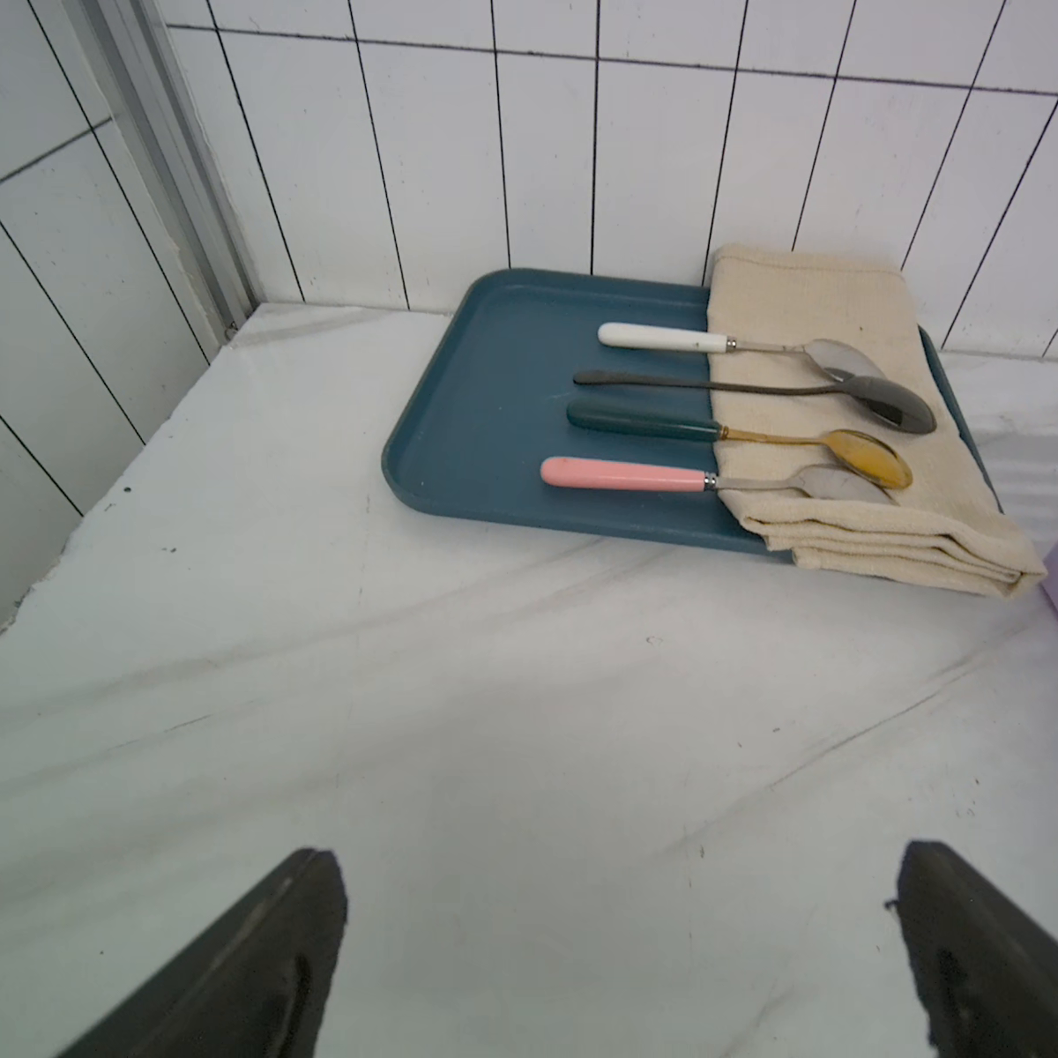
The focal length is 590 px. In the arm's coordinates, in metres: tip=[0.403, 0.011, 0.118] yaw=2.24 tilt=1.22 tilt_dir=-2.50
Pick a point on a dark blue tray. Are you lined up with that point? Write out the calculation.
Dark blue tray: at (478, 410)
Going straight down, the gripper lands at: (574, 979)
Offset right in the image ≈ -0.061 m
Offset up in the image ≈ 0.244 m
Image right, in the arm's axes = (cos(yaw), sin(yaw)) = (cos(2.24), sin(2.24)) = (-0.620, 0.784)
Image up, in the arm's axes = (-sin(yaw), cos(yaw)) = (-0.784, -0.620)
Move = offset right * image right + offset up * image up = -0.061 * (-0.620, 0.784) + 0.244 * (-0.784, -0.620) = (-0.153, -0.199) m
New position = tip + move = (0.403, 0.011) + (-0.153, -0.199) = (0.250, -0.188) m
Length of the move = sqrt((-0.153)^2 + (-0.199)^2) = 0.251 m
Lined up (within 0.02 m)? 0.251 >= 0.02, so no
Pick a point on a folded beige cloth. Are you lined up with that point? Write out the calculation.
Folded beige cloth: at (825, 303)
Going straight down, the gripper lands at: (574, 979)
Offset right in the image ≈ 0.153 m
Offset up in the image ≈ 0.337 m
Image right, in the arm's axes = (cos(yaw), sin(yaw)) = (cos(2.24), sin(2.24)) = (-0.620, 0.784)
Image up, in the arm's axes = (-sin(yaw), cos(yaw)) = (-0.784, -0.620)
Move = offset right * image right + offset up * image up = 0.153 * (-0.620, 0.784) + 0.337 * (-0.784, -0.620) = (-0.359, -0.089) m
New position = tip + move = (0.403, 0.011) + (-0.359, -0.089) = (0.044, -0.078) m
Length of the move = sqrt((-0.359)^2 + (-0.089)^2) = 0.370 m
Lined up (within 0.02 m)? 0.370 >= 0.02, so no
